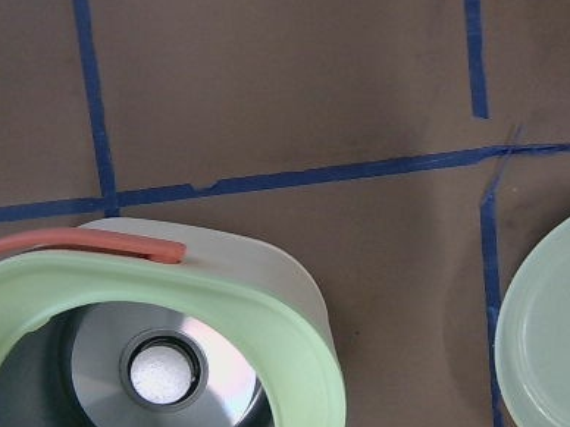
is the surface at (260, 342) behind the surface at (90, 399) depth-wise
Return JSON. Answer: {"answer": false}
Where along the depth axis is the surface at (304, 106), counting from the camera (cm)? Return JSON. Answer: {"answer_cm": 43.4}
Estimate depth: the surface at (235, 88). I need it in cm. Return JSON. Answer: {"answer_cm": 43.4}
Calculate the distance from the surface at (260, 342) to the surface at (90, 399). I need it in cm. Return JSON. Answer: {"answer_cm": 16.8}
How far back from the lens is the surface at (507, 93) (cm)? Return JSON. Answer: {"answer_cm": 42.9}
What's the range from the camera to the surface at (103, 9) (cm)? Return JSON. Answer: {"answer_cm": 42.8}
